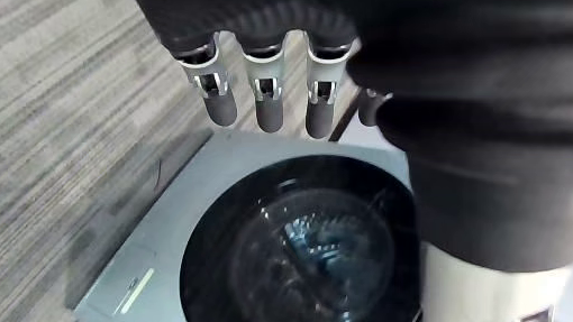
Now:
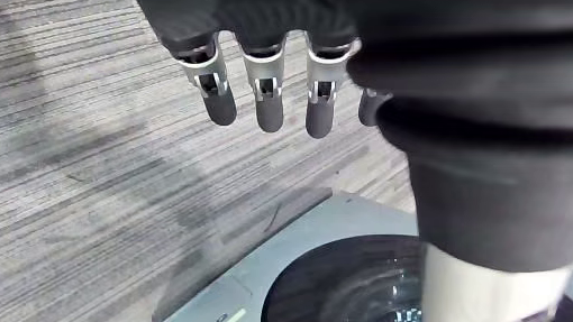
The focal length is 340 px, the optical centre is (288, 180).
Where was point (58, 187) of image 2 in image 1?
out of view
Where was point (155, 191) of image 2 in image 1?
[9, 192]
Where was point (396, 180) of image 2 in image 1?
hidden
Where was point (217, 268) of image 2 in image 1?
[115, 240]
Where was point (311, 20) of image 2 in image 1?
on the gripper
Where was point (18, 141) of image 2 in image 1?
out of view
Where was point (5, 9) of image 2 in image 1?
out of view
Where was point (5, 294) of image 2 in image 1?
out of view
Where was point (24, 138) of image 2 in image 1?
out of view
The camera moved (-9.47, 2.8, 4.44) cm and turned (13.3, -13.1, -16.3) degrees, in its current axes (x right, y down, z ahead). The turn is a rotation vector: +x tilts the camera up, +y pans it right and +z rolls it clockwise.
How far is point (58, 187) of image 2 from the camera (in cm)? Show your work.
Same point in image 1: out of view, so can't triangulate
Depth: about 51.2 cm
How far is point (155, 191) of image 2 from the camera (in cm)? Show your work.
Same point in image 1: (9, 192)
Lens distortion: small
With the camera's turn undone = (9, 192) rotated by (-13.3, 13.1, 16.3) degrees = (114, 205)
Parallax in x = 114 - 155 = -41 px
Pixels from centre = 114 - 288 = -174 px
Depth = (focal length * move right - pixels from centre * move ahead) / parallax = (340 * (-9.47) - (-174) * 4.44) / (-41) = (-3219.8 - (-772.56)) / (-41) = -2447.24 / (-41) = 59.7 cm
